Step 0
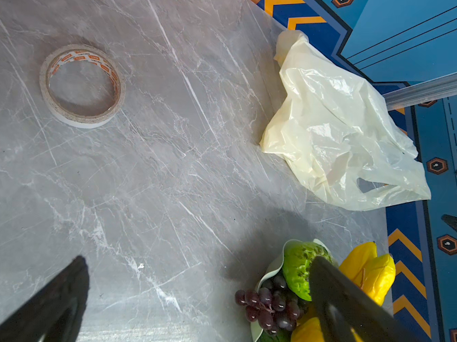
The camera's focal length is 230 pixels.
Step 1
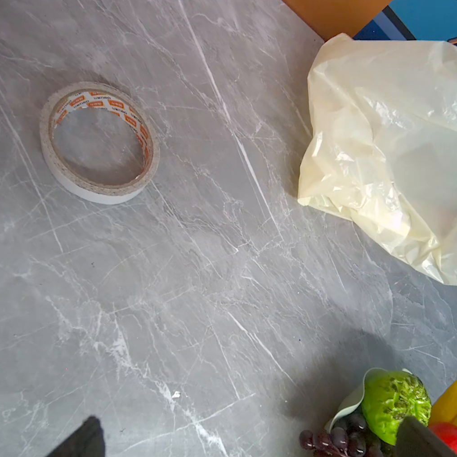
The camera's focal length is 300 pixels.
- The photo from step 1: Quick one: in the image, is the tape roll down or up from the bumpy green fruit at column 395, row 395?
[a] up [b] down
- a
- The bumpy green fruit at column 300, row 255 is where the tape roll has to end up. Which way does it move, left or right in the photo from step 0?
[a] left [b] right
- b
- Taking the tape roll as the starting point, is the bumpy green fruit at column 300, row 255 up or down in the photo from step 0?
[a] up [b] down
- b
